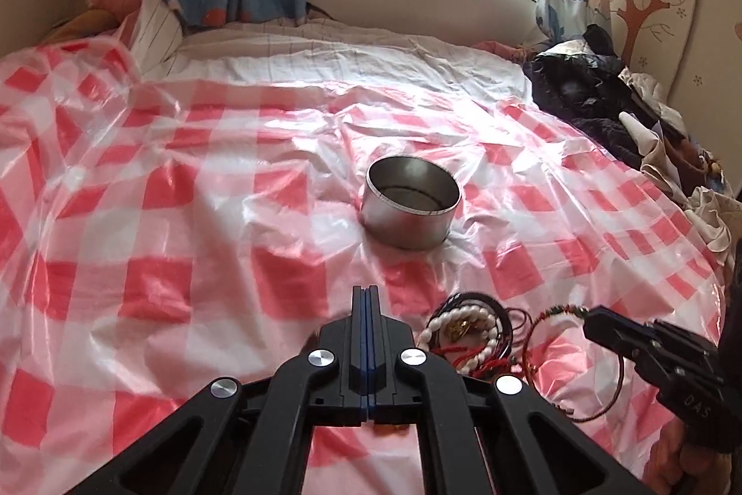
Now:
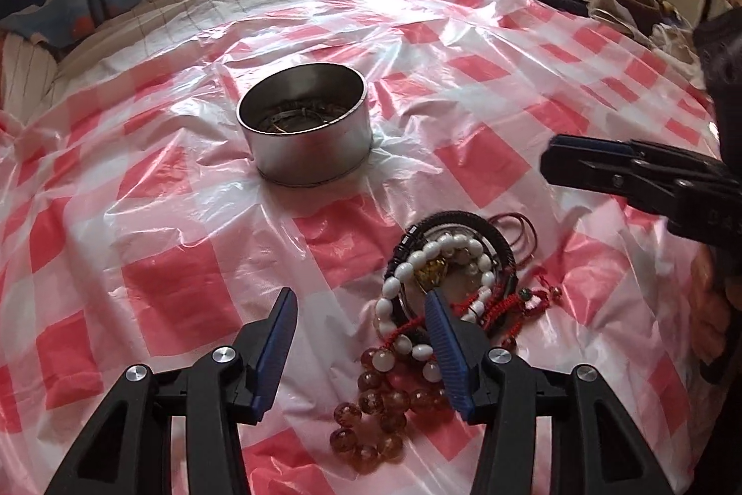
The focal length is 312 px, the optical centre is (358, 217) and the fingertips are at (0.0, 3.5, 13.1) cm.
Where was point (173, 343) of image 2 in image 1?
[276, 310]
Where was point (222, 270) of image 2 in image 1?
[327, 278]
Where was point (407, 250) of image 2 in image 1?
[450, 306]
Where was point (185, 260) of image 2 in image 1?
[303, 261]
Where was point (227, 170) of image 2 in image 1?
[336, 208]
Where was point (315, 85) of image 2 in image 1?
[424, 178]
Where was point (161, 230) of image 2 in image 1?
[290, 234]
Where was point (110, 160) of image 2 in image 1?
[237, 156]
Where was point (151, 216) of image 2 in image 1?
[280, 219]
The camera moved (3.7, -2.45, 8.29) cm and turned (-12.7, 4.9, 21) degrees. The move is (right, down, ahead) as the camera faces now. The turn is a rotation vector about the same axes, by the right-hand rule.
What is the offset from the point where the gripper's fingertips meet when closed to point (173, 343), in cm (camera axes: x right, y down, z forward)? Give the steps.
In image 1: (276, 310)
Lens distortion: too large to triangulate
Depth ~ 12.6 cm
Right of the camera ~ -9.2 cm
Down from the camera ~ 6.3 cm
From the fingertips = (right, down, depth) - fingertips = (-9.2, 6.3, 12.6) - (0.0, 3.5, 13.1) = (-9.2, 2.8, -0.5) cm
Would the fingertips close on that exact spot? no
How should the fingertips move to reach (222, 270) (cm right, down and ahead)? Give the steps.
In image 1: (327, 278)
Lens distortion: too large to triangulate
Depth ~ 15.3 cm
Right of the camera ~ -7.3 cm
Down from the camera ~ 2.8 cm
From the fingertips = (right, down, depth) - fingertips = (-7.3, 2.8, 15.3) - (0.0, 3.5, 13.1) = (-7.3, -0.7, 2.2) cm
Would the fingertips close on that exact spot? no
